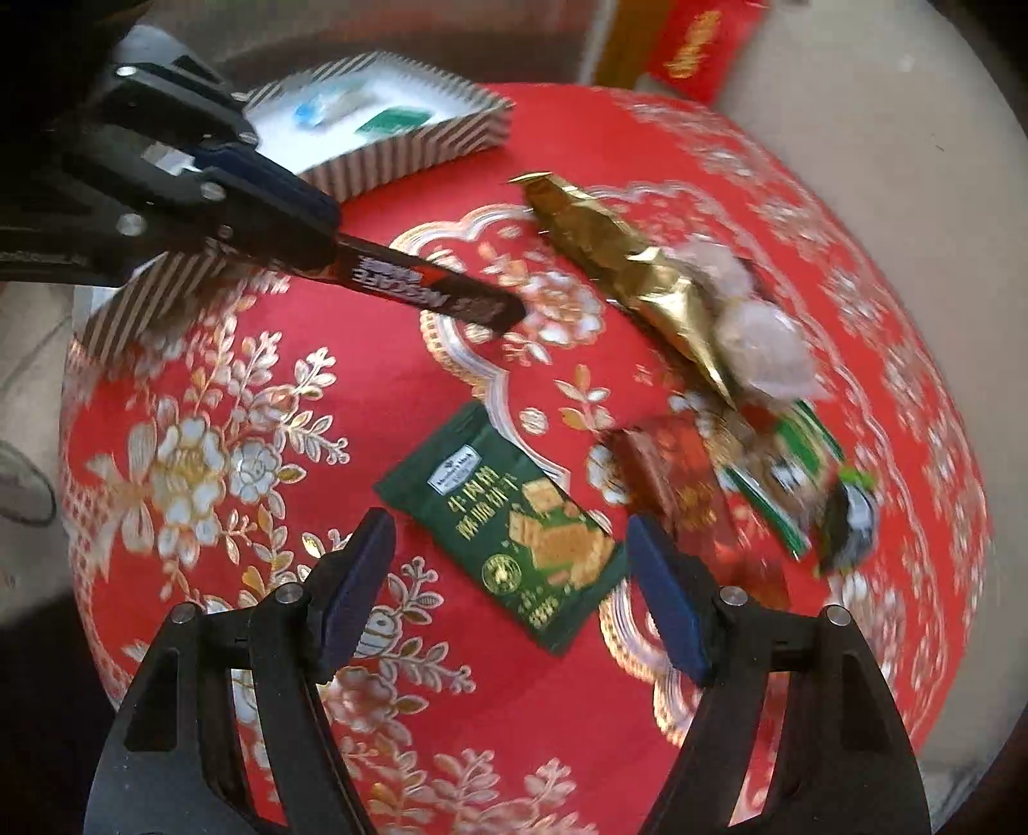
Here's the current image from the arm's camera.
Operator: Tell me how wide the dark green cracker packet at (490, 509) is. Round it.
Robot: About 2 inches.
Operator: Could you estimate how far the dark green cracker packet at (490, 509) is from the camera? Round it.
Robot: About 6 inches.
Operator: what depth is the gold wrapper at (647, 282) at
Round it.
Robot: About 7 inches.
